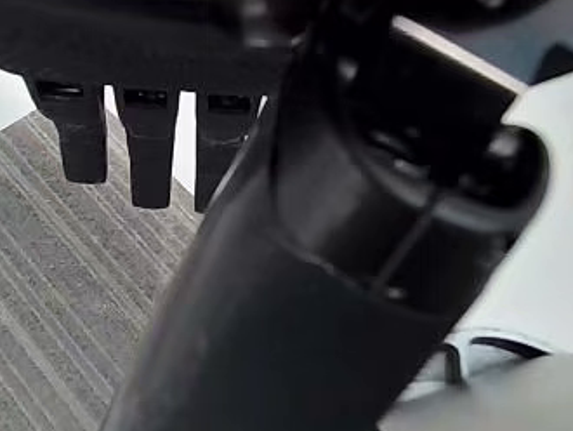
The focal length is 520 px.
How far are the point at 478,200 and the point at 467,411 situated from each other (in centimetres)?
6.6

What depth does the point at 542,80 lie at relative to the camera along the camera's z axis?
59mm

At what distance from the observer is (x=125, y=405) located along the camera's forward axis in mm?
76

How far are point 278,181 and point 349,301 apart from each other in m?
0.014

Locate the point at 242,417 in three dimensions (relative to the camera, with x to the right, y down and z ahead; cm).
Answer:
(-0.6, 2.5, 6.6)

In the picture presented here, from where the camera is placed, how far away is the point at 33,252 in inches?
25.87

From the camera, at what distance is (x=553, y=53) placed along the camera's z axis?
60 millimetres

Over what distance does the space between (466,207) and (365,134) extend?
1.2 cm

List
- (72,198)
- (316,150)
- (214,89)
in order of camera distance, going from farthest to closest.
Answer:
(72,198) > (214,89) > (316,150)

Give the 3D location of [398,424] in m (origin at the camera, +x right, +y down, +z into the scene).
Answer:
(0.021, 0.040, 0.104)

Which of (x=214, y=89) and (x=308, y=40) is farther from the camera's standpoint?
(x=214, y=89)

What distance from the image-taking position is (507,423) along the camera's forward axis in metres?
0.098

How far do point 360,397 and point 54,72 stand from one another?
0.201ft

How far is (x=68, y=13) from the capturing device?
0.058 m

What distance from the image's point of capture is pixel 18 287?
2.087 feet

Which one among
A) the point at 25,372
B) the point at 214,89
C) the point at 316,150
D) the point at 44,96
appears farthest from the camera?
the point at 25,372

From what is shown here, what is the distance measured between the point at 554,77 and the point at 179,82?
0.048 meters

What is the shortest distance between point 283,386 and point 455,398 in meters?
0.065

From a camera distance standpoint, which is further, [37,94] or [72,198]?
[72,198]

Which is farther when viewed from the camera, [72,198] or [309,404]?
[72,198]

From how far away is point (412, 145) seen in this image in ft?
0.184

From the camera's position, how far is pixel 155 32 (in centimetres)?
6.0

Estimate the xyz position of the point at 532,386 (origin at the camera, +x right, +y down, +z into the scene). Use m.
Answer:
(0.048, 0.034, 0.113)
